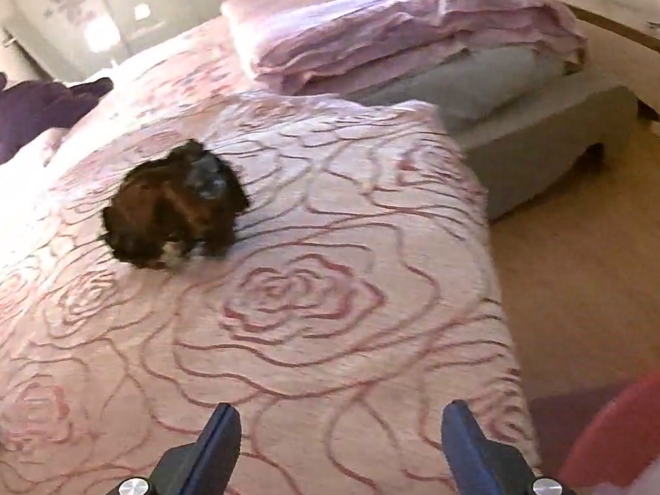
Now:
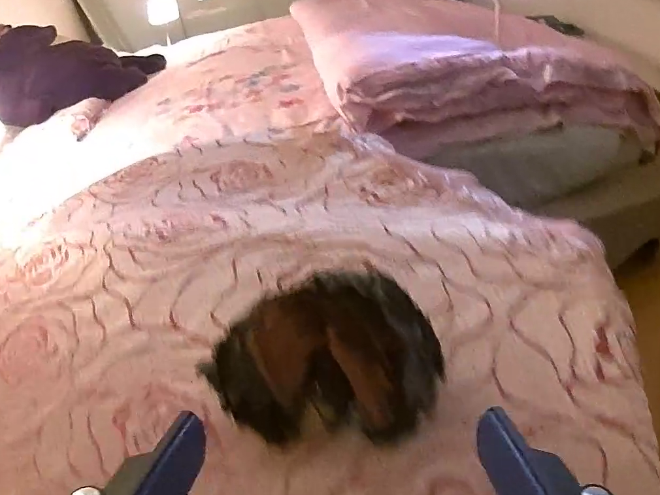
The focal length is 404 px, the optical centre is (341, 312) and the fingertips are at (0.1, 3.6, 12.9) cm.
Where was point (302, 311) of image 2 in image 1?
[145, 177]
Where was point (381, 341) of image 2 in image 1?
[189, 177]
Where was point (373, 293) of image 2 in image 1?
[184, 152]
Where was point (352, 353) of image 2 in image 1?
[181, 193]
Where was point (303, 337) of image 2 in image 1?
[147, 190]
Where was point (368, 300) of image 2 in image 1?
[181, 157]
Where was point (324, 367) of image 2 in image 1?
[165, 206]
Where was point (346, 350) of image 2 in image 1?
[177, 192]
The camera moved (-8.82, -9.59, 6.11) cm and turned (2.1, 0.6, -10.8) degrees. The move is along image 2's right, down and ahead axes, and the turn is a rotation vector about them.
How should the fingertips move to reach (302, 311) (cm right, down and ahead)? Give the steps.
Same point in image 1: (145, 177)
Lens distortion: too large to triangulate
Estimated depth ≈ 15.3 cm
Right of the camera = (x − centre x) × depth / focal length = (302 − 341) × 15.3 / 404 = -1.5 cm
Down from the camera = (y − centre y) × depth / focal length = (311 − 312) × 15.3 / 404 = 0.0 cm
From the fingertips = (right, down, depth) − fingertips = (-1.5, 0.0, 15.3) − (0.1, 3.6, 12.9) = (-1.6, -3.6, 2.4) cm
Between the fingers? no
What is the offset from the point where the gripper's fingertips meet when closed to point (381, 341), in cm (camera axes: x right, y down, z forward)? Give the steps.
Same point in image 1: (189, 177)
Lens distortion: too large to triangulate
Estimated depth ≈ 15.1 cm
Right of the camera = (x − centre x) × depth / focal length = (381 − 341) × 15.1 / 404 = 1.5 cm
Down from the camera = (y − centre y) × depth / focal length = (341 − 312) × 15.1 / 404 = 1.1 cm
From the fingertips = (right, down, depth) − fingertips = (1.5, 1.1, 15.1) − (0.1, 3.6, 12.9) = (1.4, -2.5, 2.2) cm
Between the fingers? no
